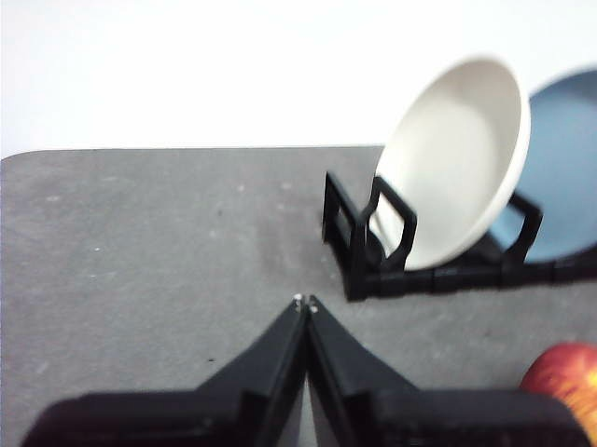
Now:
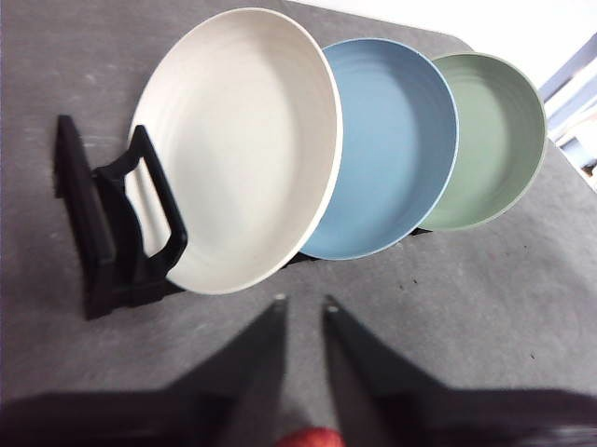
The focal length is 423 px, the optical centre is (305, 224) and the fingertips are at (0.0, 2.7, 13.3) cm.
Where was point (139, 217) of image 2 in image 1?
[380, 244]
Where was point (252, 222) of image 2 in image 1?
[465, 213]
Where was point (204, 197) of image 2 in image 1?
[428, 215]
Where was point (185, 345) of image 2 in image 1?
[427, 327]
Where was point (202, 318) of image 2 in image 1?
[441, 312]
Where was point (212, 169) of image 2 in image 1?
[432, 194]
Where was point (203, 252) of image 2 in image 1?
[433, 248]
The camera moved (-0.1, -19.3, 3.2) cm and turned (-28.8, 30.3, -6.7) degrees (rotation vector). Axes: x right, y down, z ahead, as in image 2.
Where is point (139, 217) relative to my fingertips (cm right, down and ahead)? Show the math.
Same point in image 1: (380, 244)
Lens distortion: small
With the camera's turn undone = (380, 244) rotated by (28.8, -30.3, 6.7) degrees = (151, 2)
Disparity in y = 2 − 217 = -215 px
Pixels from centre = 2 − 224 = -222 px
Depth = (focal length × move down − pixels from centre × move ahead) ÷ disparity = (423 × (-19.3) − (-222) × 3.2) ÷ (-215) = (-8163.9 − (-710.4)) ÷ (-215) = -7453.5 ÷ (-215) = 34.7 cm
Right of the camera = (x − centre x) × depth ÷ focal length = (139 − 305) × 34.7 ÷ 423 = -13.6 cm
Down from the camera = (y − centre y) × depth ÷ focal length = (217 − 224) × 34.7 ÷ 423 = -0.6 cm
From the fingertips = (right, down, depth) − fingertips = (-13.6, -0.6, 34.7) − (0.0, 2.7, 13.3) = (-13.6, -3.3, 21.4) cm
Between the fingers? no
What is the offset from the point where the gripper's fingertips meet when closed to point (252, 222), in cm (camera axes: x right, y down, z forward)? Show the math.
Same point in image 1: (465, 213)
Lens distortion: small
With the camera's turn undone = (465, 213) rotated by (28.8, -30.3, 6.7) degrees = (249, -12)
Disparity in y = -12 − 222 = -234 px
Pixels from centre = -12 − 224 = -236 px
Depth = (focal length × move down − pixels from centre × move ahead) ÷ disparity = (423 × (-19.3) − (-236) × 3.2) ÷ (-234) = (-8163.9 − (-755.2)) ÷ (-234) = -7408.7 ÷ (-234) = 31.7 cm
Right of the camera = (x − centre x) × depth ÷ focal length = (252 − 305) × 31.7 ÷ 423 = -4.0 cm
Down from the camera = (y − centre y) × depth ÷ focal length = (222 − 224) × 31.7 ÷ 423 = -0.1 cm
From the fingertips = (right, down, depth) − fingertips = (-4.0, -0.1, 31.7) − (0.0, 2.7, 13.3) = (-4.0, -2.8, 18.4) cm
Between the fingers? no
